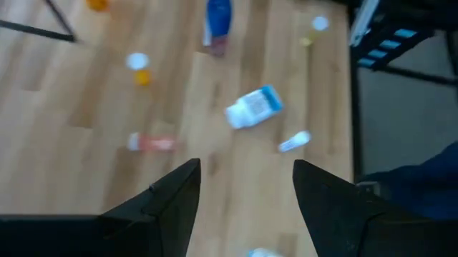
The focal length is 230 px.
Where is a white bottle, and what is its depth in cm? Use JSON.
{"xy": [258, 106], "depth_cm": 37.8}
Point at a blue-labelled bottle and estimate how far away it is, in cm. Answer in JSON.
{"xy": [218, 17], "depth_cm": 35.4}
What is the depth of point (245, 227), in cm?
36.3
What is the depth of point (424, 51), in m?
1.906
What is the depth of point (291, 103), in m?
0.437
